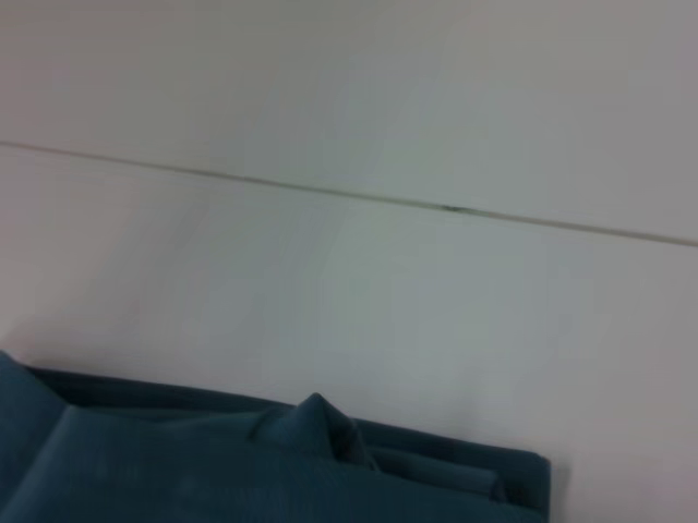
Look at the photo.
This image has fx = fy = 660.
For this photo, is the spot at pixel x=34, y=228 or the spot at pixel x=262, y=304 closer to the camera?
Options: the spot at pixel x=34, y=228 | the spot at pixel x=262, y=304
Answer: the spot at pixel x=262, y=304
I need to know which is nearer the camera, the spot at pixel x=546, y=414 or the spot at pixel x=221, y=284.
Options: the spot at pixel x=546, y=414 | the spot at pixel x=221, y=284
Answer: the spot at pixel x=546, y=414
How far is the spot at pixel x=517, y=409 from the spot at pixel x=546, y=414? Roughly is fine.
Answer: 11 mm
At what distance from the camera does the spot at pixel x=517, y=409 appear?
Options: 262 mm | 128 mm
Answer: 262 mm
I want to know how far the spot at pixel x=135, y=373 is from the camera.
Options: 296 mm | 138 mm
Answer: 296 mm
